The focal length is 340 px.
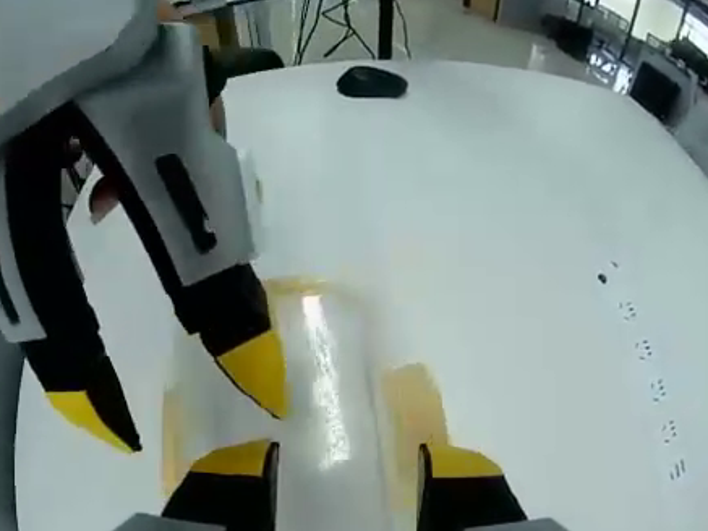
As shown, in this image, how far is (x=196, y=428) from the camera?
7.87 inches

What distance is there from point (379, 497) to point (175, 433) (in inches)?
5.76

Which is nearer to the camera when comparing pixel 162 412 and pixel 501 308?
pixel 162 412

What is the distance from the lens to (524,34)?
9.889 ft

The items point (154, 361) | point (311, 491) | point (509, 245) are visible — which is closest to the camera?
point (311, 491)

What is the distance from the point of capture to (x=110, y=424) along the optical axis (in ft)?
0.307

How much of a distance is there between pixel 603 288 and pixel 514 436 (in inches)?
6.79

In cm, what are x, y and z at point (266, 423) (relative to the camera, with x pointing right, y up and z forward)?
(-5.8, -10.5, 20.5)

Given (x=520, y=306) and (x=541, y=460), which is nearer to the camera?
(x=541, y=460)

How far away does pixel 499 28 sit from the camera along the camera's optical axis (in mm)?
3036

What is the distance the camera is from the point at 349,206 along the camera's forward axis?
12.48 inches

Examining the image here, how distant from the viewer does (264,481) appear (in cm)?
7.4

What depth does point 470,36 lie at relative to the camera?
267.8cm

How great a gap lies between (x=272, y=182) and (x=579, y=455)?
37.0 cm

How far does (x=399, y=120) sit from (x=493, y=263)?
0.232 m

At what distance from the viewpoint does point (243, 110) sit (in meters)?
0.436

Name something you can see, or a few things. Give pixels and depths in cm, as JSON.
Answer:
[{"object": "desk", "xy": [517, 186], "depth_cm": 33.8}]

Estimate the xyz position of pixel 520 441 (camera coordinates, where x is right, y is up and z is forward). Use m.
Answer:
(0.117, -0.120, 0.193)
